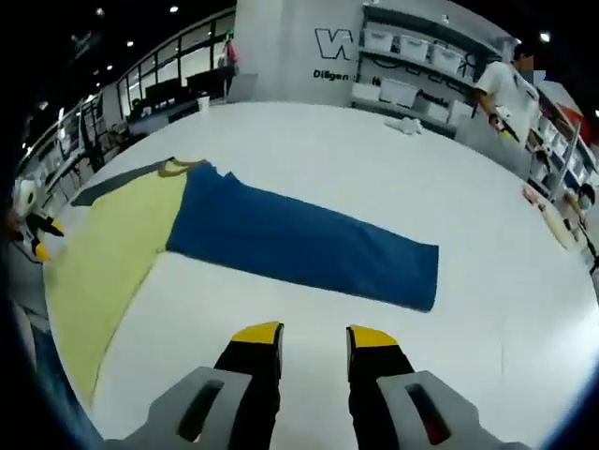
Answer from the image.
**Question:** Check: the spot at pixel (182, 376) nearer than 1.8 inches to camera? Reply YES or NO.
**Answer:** NO

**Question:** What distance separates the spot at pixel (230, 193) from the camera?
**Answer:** 10.3 inches

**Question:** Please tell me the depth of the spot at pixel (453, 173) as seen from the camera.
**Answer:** 15.3 inches

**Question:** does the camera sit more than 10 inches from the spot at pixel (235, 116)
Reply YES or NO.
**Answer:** YES

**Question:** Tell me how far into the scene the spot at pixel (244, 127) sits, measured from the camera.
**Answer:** 20.4 inches

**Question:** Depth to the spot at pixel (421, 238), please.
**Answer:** 8.8 inches

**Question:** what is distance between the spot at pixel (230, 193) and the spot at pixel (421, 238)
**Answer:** 10.4 inches

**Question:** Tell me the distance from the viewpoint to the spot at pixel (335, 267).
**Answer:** 7.4 inches

